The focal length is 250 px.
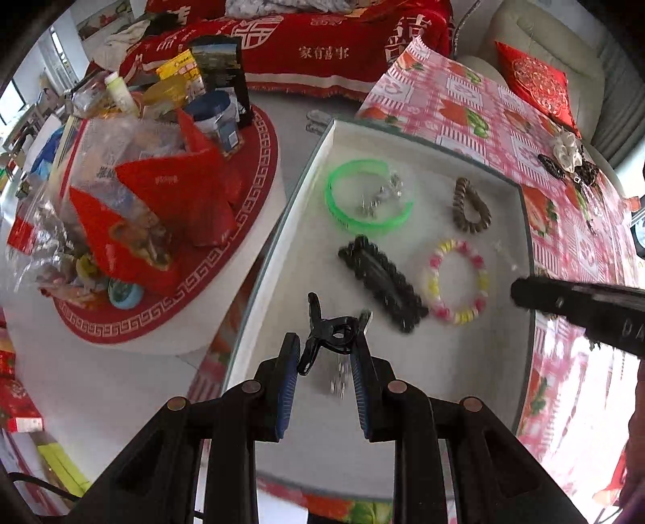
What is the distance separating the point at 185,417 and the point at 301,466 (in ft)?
0.396

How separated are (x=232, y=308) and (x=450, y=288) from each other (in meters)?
0.163

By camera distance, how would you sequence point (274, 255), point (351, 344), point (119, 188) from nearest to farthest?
point (351, 344)
point (274, 255)
point (119, 188)

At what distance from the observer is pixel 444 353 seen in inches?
6.51

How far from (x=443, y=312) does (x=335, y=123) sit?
19.5cm

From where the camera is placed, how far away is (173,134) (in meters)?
0.342

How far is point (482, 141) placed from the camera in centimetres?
25.8

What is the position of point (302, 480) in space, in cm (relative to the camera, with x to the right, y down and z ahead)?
(-1.6, 14.5, 13.2)

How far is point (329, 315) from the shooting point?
0.173 metres

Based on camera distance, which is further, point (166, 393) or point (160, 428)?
point (166, 393)

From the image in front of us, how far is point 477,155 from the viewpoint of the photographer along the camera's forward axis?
248mm

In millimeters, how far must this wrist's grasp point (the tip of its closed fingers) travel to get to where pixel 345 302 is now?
51

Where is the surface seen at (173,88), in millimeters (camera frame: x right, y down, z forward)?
(-315, -387, 331)

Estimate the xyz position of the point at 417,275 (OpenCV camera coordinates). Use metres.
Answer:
(0.072, 0.000, 0.184)

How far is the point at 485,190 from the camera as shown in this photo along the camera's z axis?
214 mm

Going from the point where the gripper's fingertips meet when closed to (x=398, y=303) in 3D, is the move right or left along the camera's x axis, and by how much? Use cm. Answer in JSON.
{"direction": "right", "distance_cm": 5.3}

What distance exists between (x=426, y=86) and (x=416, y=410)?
455mm

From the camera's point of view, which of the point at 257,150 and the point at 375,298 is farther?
the point at 257,150

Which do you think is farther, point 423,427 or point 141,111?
point 141,111

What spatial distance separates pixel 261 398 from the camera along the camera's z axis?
7.4cm

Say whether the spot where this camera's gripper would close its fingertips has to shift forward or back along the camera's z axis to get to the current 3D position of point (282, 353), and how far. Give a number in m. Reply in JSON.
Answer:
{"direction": "back", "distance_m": 0.031}

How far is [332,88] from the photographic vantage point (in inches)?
35.44

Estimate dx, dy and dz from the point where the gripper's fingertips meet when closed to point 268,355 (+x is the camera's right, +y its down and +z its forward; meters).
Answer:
(-0.039, 0.021, 0.033)

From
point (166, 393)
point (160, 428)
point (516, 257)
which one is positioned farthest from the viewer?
point (166, 393)

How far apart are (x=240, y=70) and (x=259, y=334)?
51.1 centimetres

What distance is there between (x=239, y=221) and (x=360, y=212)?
0.296 metres

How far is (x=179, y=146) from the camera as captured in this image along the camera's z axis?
13.88 inches
